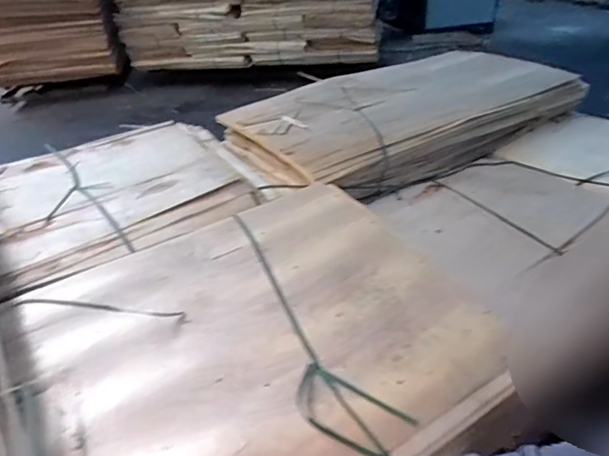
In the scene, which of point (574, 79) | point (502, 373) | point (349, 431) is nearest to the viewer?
point (349, 431)

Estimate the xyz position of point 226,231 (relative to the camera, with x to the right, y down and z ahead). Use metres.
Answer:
(-0.169, 0.007, 0.964)

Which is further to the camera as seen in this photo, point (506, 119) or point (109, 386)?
point (506, 119)

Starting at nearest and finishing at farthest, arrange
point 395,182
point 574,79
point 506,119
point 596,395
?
point 596,395 < point 395,182 < point 506,119 < point 574,79

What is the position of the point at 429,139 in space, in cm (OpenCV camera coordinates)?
(41.7, -29.5, 148.8)

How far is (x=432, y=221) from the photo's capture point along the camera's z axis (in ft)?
3.785

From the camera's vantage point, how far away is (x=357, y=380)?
652 mm

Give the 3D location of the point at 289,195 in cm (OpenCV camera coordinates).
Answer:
(-3.7, -7.9, 108.4)

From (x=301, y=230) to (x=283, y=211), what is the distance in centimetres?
8.1

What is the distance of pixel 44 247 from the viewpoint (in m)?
0.992

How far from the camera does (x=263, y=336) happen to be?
2.408 feet

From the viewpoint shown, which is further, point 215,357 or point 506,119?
point 506,119

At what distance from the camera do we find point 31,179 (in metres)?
1.259

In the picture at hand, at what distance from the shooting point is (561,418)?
0.857 m

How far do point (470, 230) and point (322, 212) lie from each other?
39.1cm

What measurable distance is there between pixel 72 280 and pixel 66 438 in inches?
14.82

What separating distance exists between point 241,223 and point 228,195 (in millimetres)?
158

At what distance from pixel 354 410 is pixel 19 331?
594 millimetres

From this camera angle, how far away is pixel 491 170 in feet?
4.571

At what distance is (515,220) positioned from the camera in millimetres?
1149

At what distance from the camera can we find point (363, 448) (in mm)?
579

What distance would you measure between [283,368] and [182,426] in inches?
6.40
